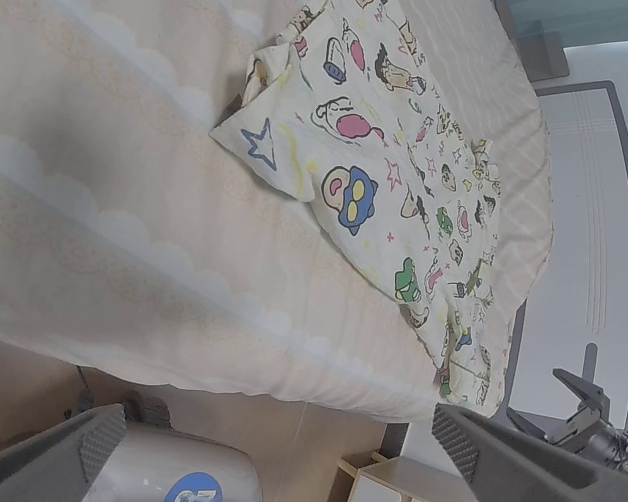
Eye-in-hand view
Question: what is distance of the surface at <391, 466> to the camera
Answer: 1042 millimetres

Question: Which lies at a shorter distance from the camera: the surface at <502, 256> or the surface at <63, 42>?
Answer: the surface at <63, 42>

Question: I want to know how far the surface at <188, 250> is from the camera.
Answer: 161 millimetres

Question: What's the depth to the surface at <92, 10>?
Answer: 111 millimetres

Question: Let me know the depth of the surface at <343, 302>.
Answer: 261 millimetres

